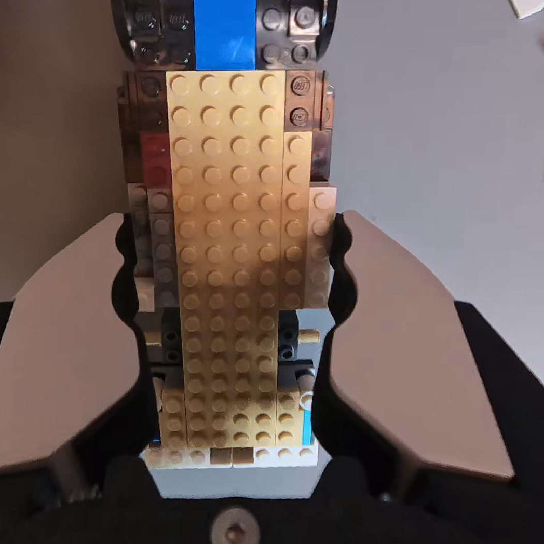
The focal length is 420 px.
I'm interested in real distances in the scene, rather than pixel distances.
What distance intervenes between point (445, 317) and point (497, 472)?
3.2 centimetres

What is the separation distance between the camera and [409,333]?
0.086 meters

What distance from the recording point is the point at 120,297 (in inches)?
3.69

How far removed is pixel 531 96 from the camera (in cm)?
16.4

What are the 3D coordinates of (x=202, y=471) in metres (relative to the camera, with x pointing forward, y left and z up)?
(0.193, 0.033, -0.088)

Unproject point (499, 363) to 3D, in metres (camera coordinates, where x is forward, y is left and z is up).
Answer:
(0.082, -0.040, -0.016)

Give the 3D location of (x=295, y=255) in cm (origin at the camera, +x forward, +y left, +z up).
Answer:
(12.8, -0.6, 0.6)

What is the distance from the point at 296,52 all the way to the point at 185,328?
0.089 metres

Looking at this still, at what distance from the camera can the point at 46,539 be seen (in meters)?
0.049

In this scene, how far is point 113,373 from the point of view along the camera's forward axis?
7.3 cm

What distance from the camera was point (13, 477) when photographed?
5.8 centimetres

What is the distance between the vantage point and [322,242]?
130 mm

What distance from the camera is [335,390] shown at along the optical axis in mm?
74

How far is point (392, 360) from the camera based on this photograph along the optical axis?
0.264 feet
